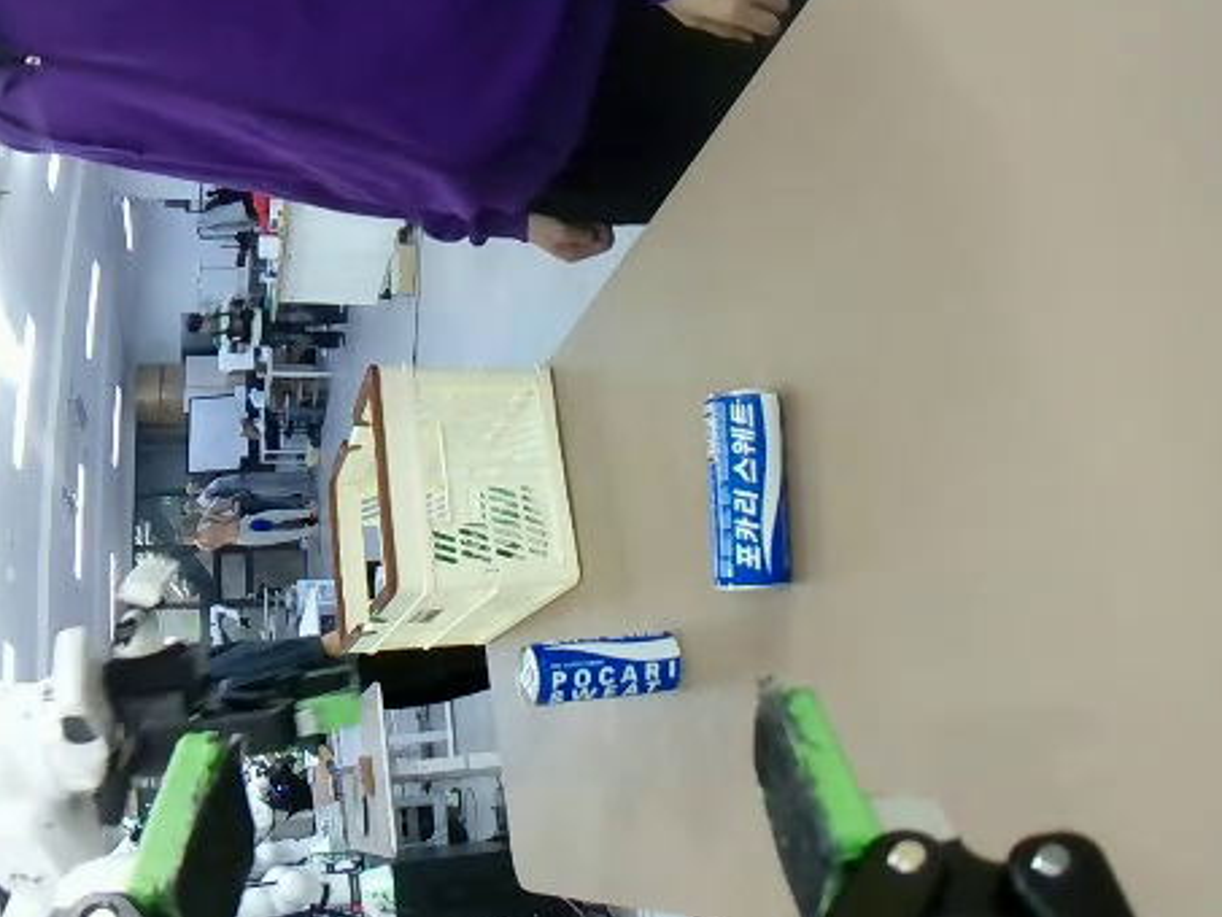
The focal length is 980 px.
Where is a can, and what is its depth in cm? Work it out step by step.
Position in the image: (743, 422)
Edges: (711, 492), (787, 487)
Span in pixels = sqrt((787 - 711)^2 + (492 - 487)^2) = 76 px
Actual span ≈ 4.7 cm
Distance from the camera = focal length * actual span / span in pixels = 980 * 4.7 / 76 = 60.6 cm
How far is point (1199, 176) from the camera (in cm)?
30.6
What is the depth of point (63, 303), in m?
4.634
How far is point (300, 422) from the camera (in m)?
4.921
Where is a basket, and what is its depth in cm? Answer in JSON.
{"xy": [449, 476], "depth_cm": 83.2}
